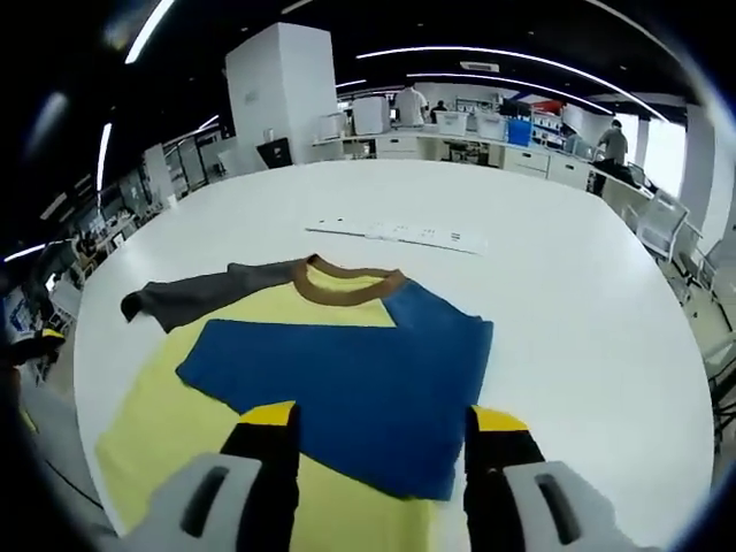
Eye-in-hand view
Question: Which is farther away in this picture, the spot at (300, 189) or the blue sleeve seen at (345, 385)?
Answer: That's the spot at (300, 189).

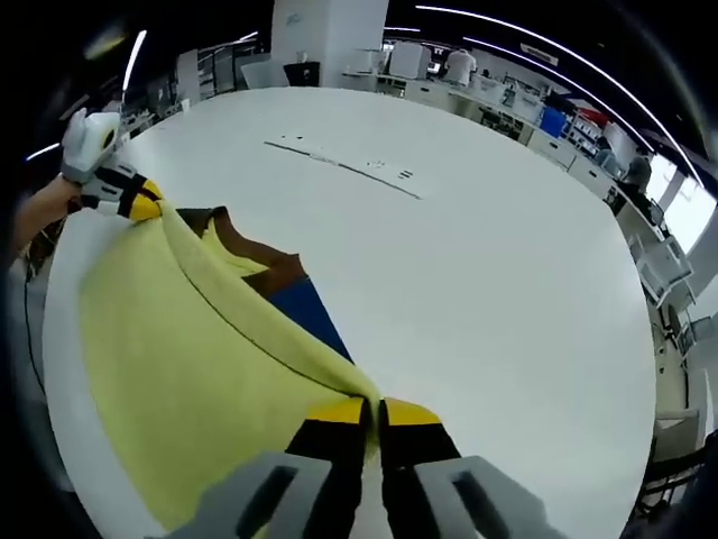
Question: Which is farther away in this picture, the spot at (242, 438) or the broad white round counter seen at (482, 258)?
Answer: That's the broad white round counter seen at (482, 258).

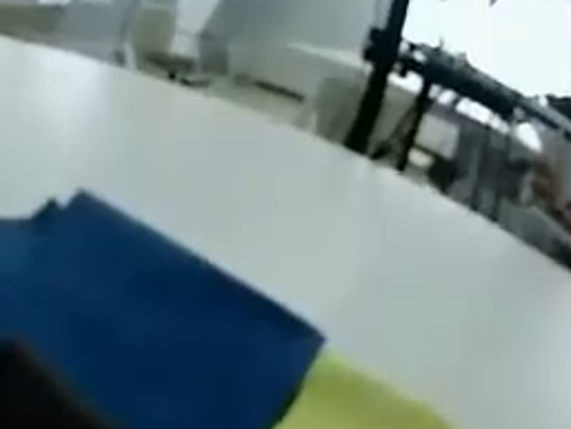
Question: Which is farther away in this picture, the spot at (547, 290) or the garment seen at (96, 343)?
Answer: That's the spot at (547, 290).

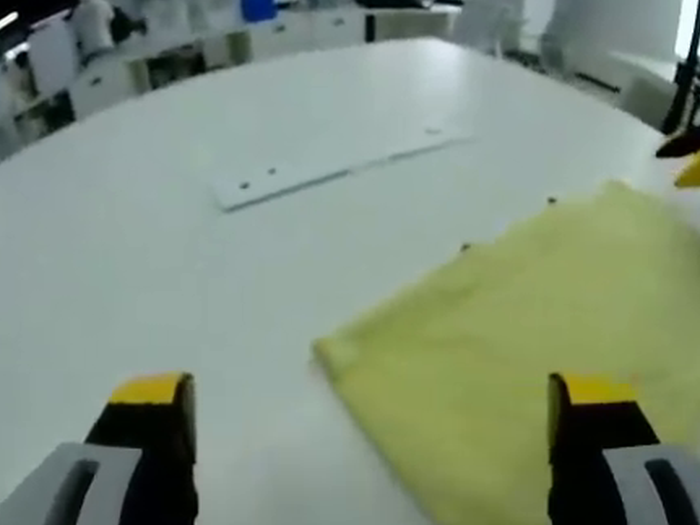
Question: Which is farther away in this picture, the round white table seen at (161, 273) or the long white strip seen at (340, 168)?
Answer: That's the long white strip.

